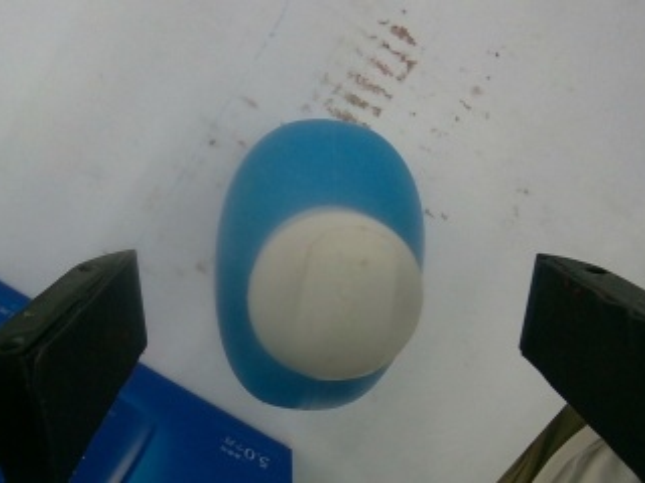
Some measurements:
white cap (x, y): (323, 264)
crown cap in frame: NO
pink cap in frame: NO
